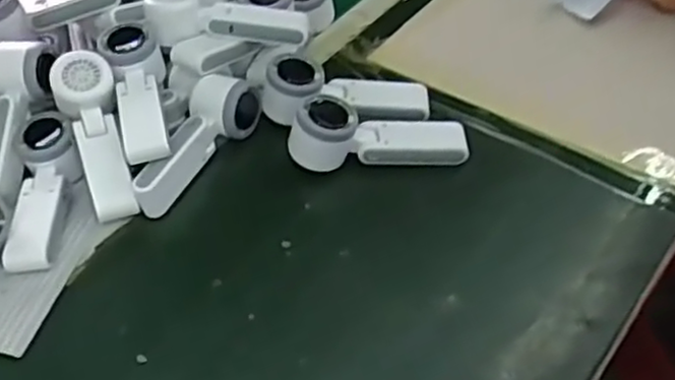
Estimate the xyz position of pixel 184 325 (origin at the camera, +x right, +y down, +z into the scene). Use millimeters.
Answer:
(-125, 111, 594)

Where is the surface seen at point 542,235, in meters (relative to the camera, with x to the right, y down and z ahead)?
(0.177, 0.039, 0.646)

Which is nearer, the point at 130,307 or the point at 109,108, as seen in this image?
the point at 130,307

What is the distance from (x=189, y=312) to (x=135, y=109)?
7.97 inches

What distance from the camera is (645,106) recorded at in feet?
2.583

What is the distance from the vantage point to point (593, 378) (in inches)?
21.88

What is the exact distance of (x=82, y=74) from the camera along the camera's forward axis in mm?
686

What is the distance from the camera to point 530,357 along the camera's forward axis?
0.555m

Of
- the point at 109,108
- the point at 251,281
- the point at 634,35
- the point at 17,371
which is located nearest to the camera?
the point at 17,371

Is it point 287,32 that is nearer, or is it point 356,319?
point 356,319

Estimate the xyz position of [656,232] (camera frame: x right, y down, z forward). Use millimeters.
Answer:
(270, 36, 635)

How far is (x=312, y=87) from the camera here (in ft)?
2.384

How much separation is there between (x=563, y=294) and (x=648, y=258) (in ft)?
0.235

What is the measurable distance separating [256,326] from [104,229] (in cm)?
18.0

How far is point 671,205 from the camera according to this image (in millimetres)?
649

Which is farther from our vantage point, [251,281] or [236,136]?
[236,136]

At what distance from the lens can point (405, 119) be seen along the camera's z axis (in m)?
0.750

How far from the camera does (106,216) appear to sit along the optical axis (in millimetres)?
662

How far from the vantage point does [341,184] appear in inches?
27.42

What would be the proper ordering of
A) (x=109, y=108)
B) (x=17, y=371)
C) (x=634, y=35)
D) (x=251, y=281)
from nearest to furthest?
(x=17, y=371) < (x=251, y=281) < (x=109, y=108) < (x=634, y=35)

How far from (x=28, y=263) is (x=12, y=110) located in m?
0.167

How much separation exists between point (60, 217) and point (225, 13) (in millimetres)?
261

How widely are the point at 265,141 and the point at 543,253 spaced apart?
28.5 cm
